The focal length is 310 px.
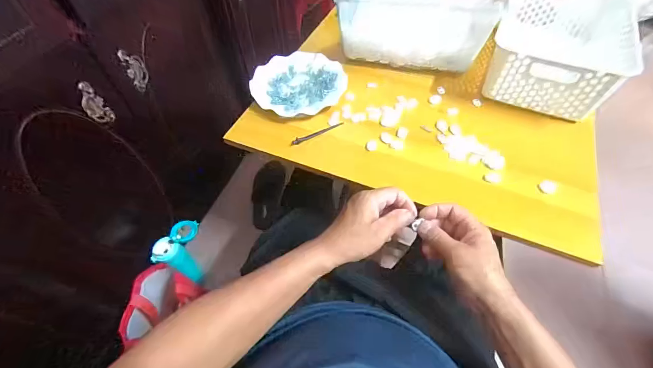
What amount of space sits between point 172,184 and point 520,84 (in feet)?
2.622

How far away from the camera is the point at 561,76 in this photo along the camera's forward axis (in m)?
0.499

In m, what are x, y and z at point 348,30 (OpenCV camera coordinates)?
(0.046, -0.321, 0.656)

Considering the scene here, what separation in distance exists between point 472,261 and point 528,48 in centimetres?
62.2

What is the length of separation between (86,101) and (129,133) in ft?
0.397

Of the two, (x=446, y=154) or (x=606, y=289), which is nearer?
(x=446, y=154)

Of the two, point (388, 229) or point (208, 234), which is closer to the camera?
point (388, 229)

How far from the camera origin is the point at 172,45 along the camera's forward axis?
2.296 ft

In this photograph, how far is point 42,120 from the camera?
509mm

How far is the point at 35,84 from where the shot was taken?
0.487 meters

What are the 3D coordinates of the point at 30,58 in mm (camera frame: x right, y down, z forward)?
(-446, -189, 473)

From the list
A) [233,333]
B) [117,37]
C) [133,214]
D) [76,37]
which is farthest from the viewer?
[133,214]

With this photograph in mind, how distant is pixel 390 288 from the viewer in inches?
17.37

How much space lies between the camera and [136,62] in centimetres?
63.6

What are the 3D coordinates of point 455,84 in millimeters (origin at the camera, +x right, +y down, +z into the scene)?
(258, -200, 628)

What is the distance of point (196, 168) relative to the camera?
87.8cm

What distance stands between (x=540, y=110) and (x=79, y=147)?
33.25 inches

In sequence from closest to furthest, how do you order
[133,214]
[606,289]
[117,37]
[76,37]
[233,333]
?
1. [233,333]
2. [76,37]
3. [117,37]
4. [133,214]
5. [606,289]

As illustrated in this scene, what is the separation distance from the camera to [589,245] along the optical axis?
1.382 feet

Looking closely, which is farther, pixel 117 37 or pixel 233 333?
pixel 117 37

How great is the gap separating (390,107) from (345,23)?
0.748 ft

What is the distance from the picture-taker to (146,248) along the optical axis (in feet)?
2.551

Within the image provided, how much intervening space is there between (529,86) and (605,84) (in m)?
0.099
